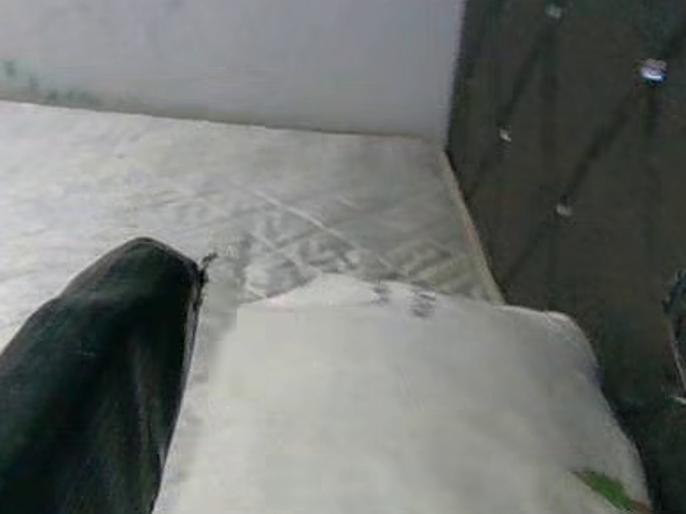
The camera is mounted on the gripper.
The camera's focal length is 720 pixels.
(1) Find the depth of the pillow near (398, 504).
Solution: 39.2 cm
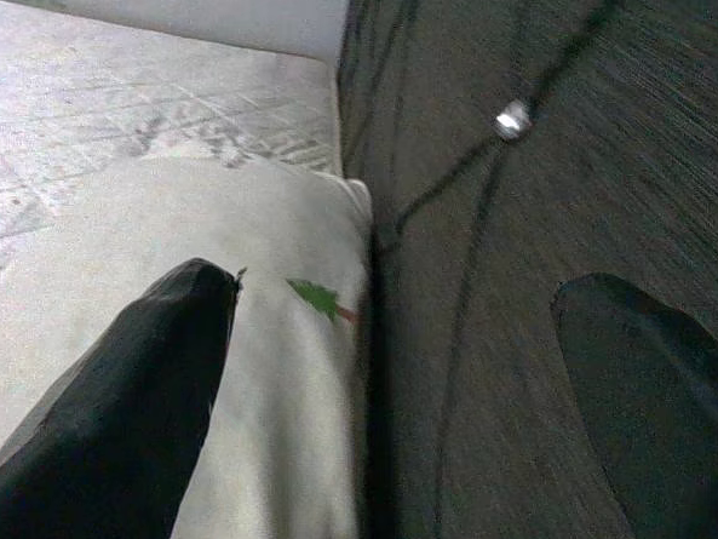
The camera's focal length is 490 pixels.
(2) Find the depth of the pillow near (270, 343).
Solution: 31.9 cm
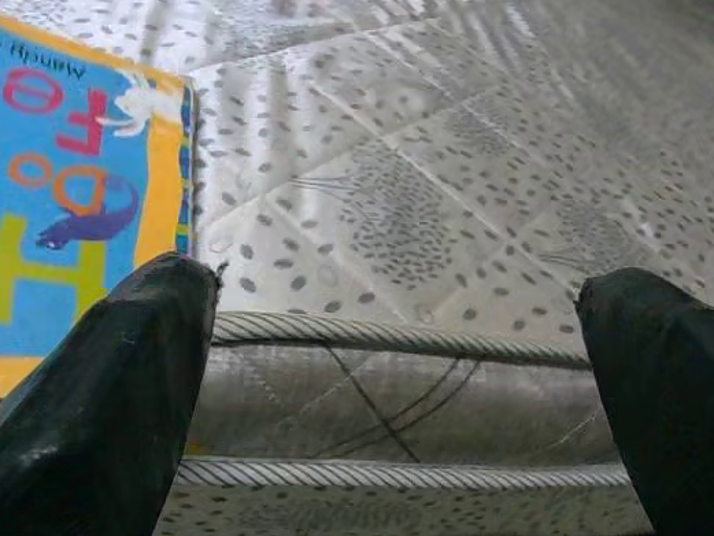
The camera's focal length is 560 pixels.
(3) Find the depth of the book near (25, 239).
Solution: 20.7 cm
